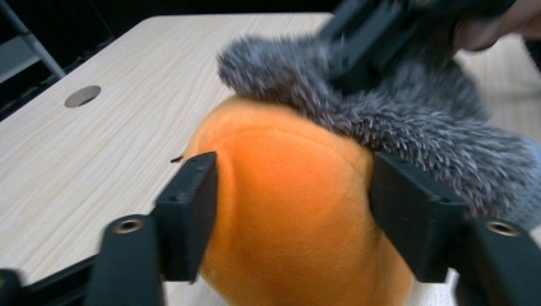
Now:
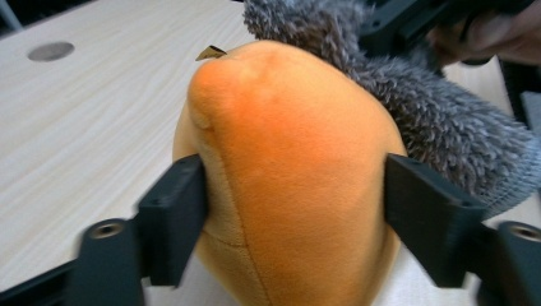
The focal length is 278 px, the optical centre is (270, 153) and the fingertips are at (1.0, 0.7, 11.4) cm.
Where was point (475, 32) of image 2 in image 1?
[461, 35]
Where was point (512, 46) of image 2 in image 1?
[519, 27]
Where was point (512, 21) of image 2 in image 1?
[500, 18]
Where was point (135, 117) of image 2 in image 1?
[158, 146]
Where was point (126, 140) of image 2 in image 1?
[153, 170]
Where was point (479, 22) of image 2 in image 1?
[462, 26]
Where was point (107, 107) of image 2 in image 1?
[133, 140]
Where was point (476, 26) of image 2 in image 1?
[461, 30]
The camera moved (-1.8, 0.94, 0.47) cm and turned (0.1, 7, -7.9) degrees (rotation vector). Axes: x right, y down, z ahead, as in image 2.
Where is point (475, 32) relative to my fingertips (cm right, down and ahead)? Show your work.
Same point in image 1: (461, 35)
Lens distortion: small
With the camera's turn undone = (461, 35) rotated by (-0.1, -7, 7.9) degrees = (427, 67)
Shift in x = 427 - 475 = -48 px
Pixels from centre = 427 - 270 = 157 px
Depth = (focal length · move right - pixels from centre · move ahead) / shift = (278 · (-1.8) - 157 · 0.47) / (-48) = (-500.4 - 73.79) / (-48) = -574.19 / (-48) = 12.0 cm
Right of the camera = (x - centre x) · depth / focal length = (475 - 270) · 12.0 / 278 = 8.8 cm
Down from the camera = (y - centre y) · depth / focal length = (32 - 153) · 12.0 / 278 = -5.2 cm
Offset = (right, down, depth) - fingertips = (8.8, -5.2, 12.0) - (1.0, 0.7, 11.4) = (7.8, -5.9, 0.6) cm
Would the fingertips close on that exact spot? no
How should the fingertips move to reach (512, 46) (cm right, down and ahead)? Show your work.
Same point in image 1: (519, 27)
Lens distortion: small
With the camera's turn undone = (519, 27) rotated by (-0.1, -7, 7.9) degrees = (476, 69)
Shift in x = 476 - 512 = -36 px
Pixels from centre = 476 - 270 = 206 px
Depth = (focal length · move right - pixels from centre · move ahead) / shift = (278 · (-1.8) - 206 · 0.47) / (-36) = (-500.4 - 96.82) / (-36) = -597.22 / (-36) = 16.6 cm
Right of the camera ≈ 14.6 cm
Down from the camera ≈ -6.4 cm
Offset = (right, down, depth) - fingertips = (14.6, -6.4, 16.6) - (1.0, 0.7, 11.4) = (13.6, -7.1, 5.2) cm
Would the fingertips close on that exact spot? no
